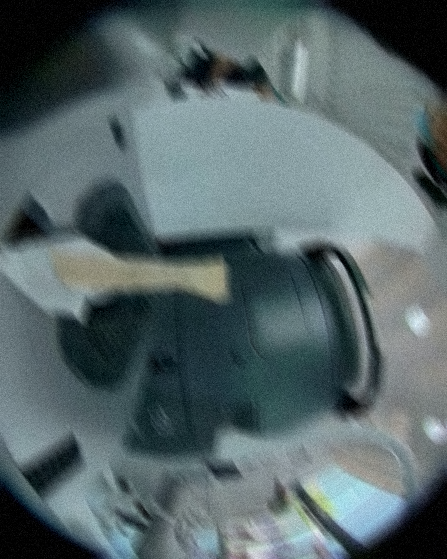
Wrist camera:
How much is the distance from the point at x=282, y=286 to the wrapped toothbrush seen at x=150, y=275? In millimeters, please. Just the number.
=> 254
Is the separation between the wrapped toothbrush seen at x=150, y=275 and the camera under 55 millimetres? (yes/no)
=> No
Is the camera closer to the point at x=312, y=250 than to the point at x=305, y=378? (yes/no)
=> No
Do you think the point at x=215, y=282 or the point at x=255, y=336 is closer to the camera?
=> point at x=215, y=282
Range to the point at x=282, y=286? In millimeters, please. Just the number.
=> 271
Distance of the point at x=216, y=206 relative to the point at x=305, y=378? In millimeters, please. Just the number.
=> 371
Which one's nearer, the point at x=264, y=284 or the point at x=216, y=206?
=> point at x=216, y=206
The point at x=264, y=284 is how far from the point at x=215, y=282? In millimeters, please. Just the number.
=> 178
